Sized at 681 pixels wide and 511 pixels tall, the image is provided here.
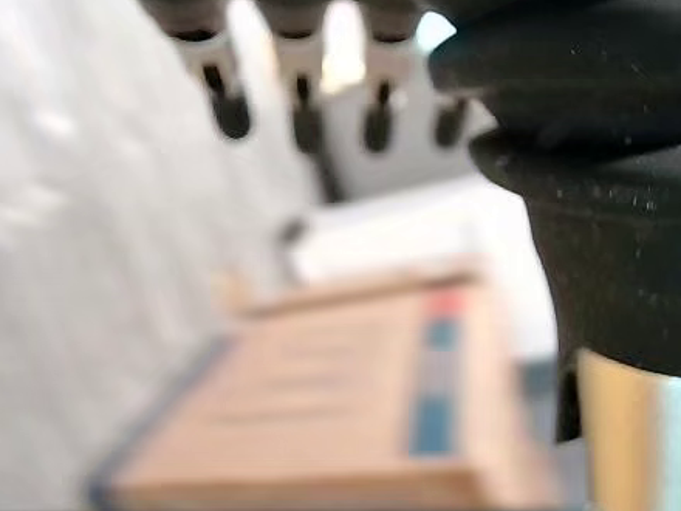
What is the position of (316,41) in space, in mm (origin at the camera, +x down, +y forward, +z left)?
(-56, 121, 6)

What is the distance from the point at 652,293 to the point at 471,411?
596mm

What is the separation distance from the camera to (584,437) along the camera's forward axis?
0.075m

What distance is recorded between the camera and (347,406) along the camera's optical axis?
0.668 metres

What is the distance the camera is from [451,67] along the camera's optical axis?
6.3 cm

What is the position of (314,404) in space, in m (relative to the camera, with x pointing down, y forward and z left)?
(0.219, 0.691, 0.038)

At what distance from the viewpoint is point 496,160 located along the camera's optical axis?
0.226 feet

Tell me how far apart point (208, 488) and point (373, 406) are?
0.781ft

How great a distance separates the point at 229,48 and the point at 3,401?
700mm

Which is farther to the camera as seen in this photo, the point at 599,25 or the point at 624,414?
the point at 624,414

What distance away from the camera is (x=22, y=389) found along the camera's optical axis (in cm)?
64.7

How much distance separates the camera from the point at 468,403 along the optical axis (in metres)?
0.618

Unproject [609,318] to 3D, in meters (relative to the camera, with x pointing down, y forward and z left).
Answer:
(0.008, 0.063, -0.035)

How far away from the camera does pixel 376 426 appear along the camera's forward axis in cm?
61.4

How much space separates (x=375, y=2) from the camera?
0.091m

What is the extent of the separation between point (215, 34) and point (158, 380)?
887 mm

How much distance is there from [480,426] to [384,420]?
12.0 centimetres

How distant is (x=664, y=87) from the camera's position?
4.5cm

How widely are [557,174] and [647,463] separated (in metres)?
0.043
